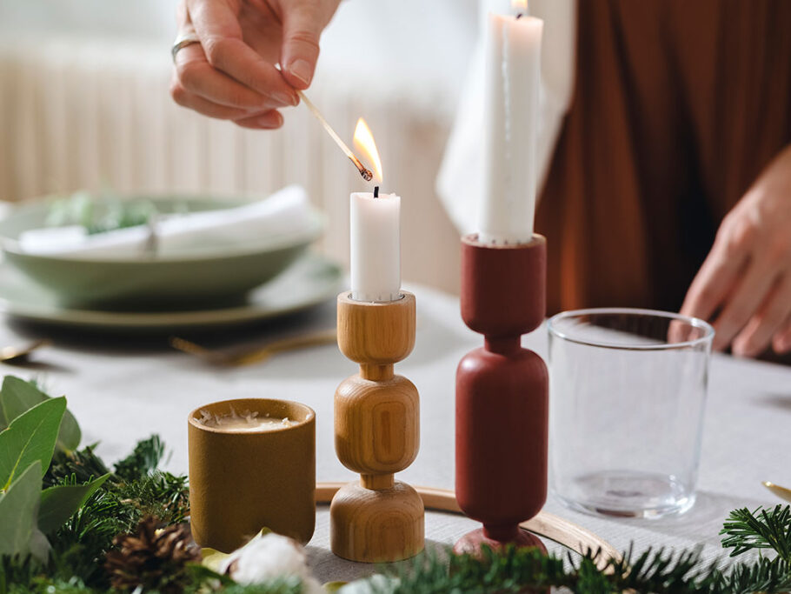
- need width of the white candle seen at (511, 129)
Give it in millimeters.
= 21
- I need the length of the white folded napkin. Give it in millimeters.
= 224
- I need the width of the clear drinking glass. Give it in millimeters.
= 76
